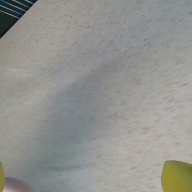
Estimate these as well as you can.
- camera-to-point at (82,98) distance: 41.7 centimetres.
- the point at (44,189) or the point at (146,31) nearer camera: The point at (146,31).
- estimated depth of the point at (45,84): 49.5 centimetres.
